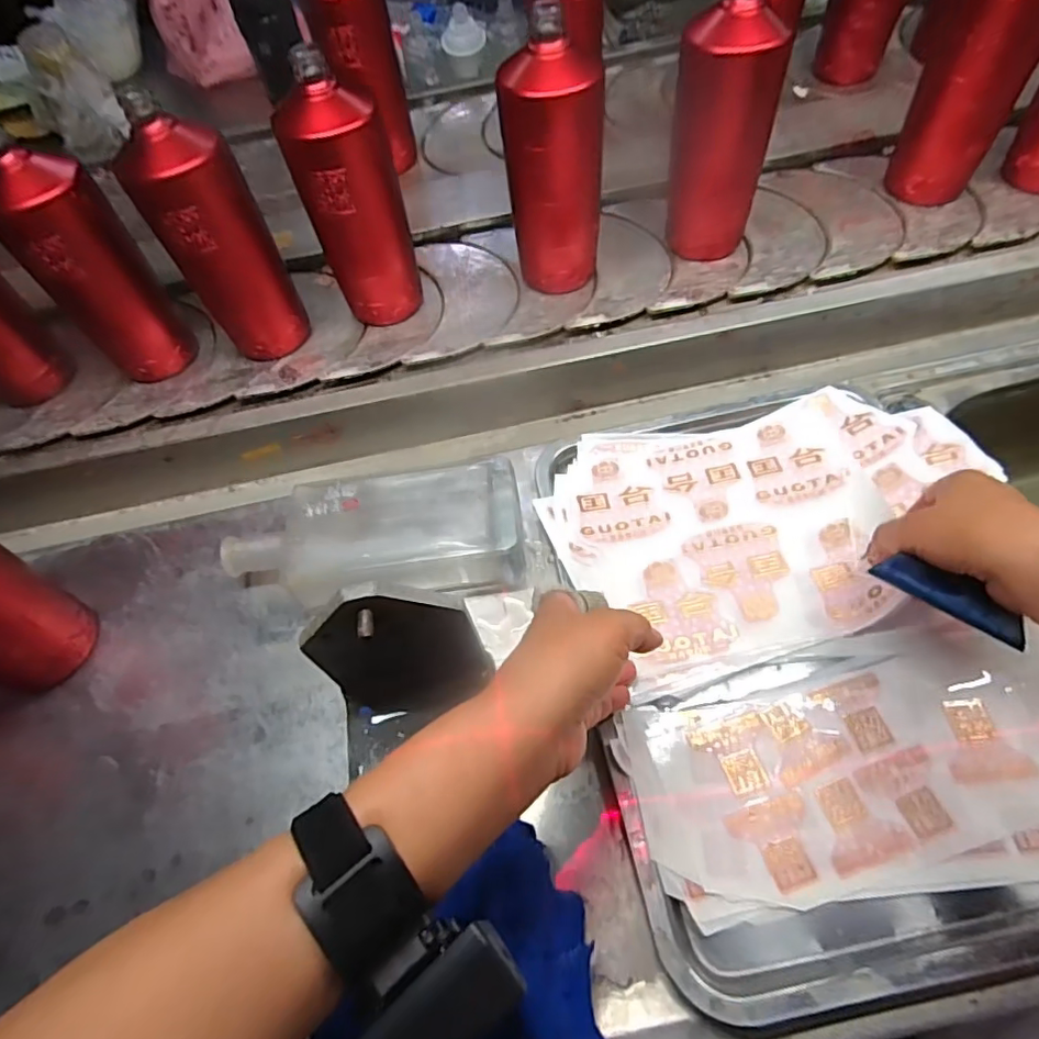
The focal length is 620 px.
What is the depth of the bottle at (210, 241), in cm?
52.6
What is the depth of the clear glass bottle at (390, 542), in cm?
46.7
